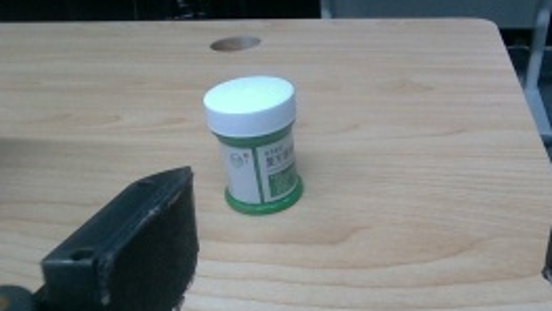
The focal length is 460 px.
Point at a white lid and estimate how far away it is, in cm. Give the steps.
Location: (248, 104)
Endpoints: (206, 114), (295, 99)
Apparent size = √((295 - 206)² + (114 - 99)²) = 90 px
True size ≈ 3.8 cm
Distance = focal length · true size / apparent size = 460 · 3.8 / 90 = 19.4 cm
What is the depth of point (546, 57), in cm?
187.5
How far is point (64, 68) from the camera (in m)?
0.413
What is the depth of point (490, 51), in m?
0.385
